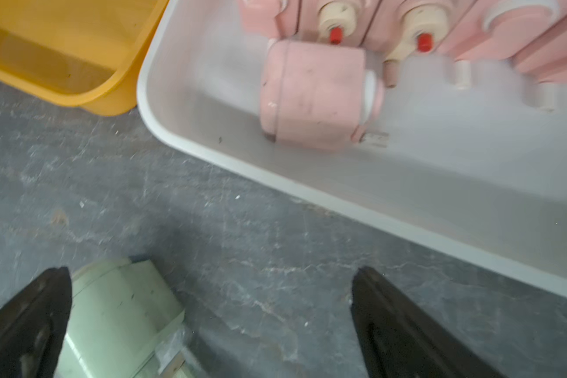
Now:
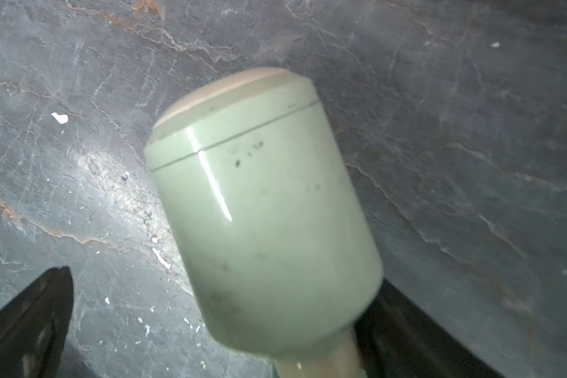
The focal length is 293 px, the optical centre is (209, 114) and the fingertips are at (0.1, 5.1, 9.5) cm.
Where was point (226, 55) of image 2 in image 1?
[105, 238]
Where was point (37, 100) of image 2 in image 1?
out of view
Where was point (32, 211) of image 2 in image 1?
out of view
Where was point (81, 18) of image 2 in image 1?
[18, 236]
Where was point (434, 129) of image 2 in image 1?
[220, 253]
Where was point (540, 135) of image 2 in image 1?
[270, 242]
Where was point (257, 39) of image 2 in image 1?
[121, 224]
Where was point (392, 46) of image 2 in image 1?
[190, 210]
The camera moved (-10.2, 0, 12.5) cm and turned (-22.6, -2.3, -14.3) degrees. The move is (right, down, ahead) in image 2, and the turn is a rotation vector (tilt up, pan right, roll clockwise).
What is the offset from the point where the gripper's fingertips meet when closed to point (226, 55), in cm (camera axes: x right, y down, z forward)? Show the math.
Match in image 1: (105, 238)
Lens distortion: small
Corrected for the turn = (105, 238) rotated by (22.6, 2.3, 14.3) degrees = (113, 91)
Disparity in x = 113 - 226 = -113 px
Pixels from centre = 113 - 209 = -96 px
Depth = (focal length * move right - pixels from centre * move ahead) / disparity = (293 * (-10.2) - (-96) * 12.5) / (-113) = (-2988.6 - (-1200)) / (-113) = -1788.6 / (-113) = 15.8 cm
Right of the camera ~ 0.9 cm
Down from the camera ~ -3.0 cm
From the fingertips = (right, down, depth) - fingertips = (0.9, -3.0, 15.8) - (0.1, 5.1, 9.5) = (0.8, -8.1, 6.3) cm
If I closed now, would that point be between the fingertips? no
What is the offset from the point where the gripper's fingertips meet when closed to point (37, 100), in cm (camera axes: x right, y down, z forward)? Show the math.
Match in image 1: out of view, so can't triangulate
Estimated depth ~ 18.3 cm
Right of the camera = (x - centre x) * depth / focal length = (37 - 209) * 18.3 / 293 = -10.7 cm
Down from the camera = (y - centre y) * depth / focal length = (100 - 114) * 18.3 / 293 = -0.9 cm
From the fingertips = (right, down, depth) - fingertips = (-10.7, -0.9, 18.3) - (0.1, 5.1, 9.5) = (-10.8, -6.0, 8.8) cm
If I closed now, would that point be between the fingertips? no
